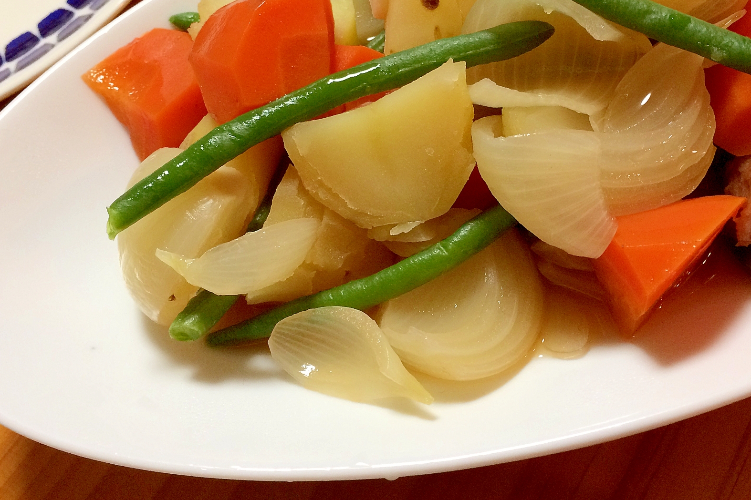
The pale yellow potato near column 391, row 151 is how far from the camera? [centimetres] Around 18.0 cm.
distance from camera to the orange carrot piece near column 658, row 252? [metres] Around 0.168 m.
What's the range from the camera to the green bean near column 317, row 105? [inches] Around 7.3 in.
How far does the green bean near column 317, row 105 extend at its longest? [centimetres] Around 10.0 cm.
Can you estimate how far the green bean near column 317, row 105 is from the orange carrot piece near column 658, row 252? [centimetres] Around 7.4 cm.
